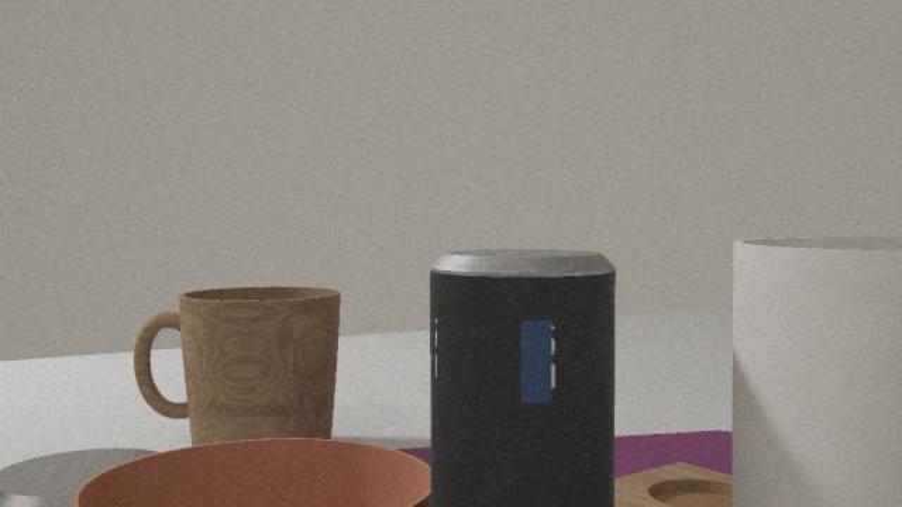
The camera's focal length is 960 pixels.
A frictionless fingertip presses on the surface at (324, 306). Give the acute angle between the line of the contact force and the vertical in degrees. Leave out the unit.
88

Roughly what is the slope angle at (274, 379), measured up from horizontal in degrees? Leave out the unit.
86

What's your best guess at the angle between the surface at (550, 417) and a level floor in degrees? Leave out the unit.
90

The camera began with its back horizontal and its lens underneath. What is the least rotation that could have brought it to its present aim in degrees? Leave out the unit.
87

